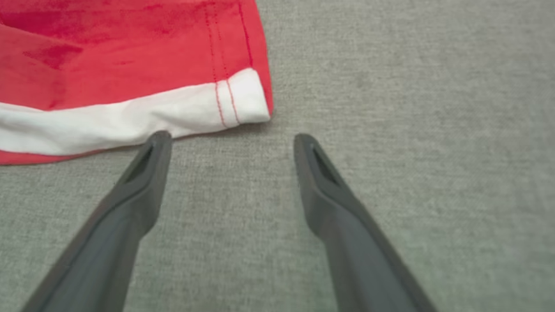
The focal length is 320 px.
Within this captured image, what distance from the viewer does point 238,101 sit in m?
0.11

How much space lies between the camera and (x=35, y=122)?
11.7 centimetres

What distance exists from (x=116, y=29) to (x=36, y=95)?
54 mm

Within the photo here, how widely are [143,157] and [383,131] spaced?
84 mm

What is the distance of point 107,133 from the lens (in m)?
0.12

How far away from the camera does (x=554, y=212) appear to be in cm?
10.3

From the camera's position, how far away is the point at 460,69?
13.2 cm

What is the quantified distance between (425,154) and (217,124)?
0.240ft

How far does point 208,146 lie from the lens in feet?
0.39

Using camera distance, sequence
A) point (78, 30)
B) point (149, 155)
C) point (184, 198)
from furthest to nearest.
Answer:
1. point (78, 30)
2. point (184, 198)
3. point (149, 155)

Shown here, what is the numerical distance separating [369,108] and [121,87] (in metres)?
0.11

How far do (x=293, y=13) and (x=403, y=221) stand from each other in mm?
114

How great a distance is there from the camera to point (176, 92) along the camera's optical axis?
12.6 centimetres

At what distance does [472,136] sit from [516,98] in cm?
2.6

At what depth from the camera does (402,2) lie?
0.16 m

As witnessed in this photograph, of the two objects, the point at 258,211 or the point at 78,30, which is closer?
the point at 258,211

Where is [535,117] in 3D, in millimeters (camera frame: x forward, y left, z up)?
(119, -90, 14)

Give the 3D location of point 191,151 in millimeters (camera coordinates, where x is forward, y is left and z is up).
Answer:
(119, 34, 2)

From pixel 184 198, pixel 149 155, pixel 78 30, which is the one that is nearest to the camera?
pixel 149 155

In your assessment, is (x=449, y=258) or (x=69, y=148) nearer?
(x=449, y=258)

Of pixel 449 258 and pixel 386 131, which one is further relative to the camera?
pixel 386 131

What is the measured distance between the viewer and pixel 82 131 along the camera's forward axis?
0.12 metres

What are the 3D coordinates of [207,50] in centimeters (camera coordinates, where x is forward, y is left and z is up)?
(14.4, 3.4, 5.1)
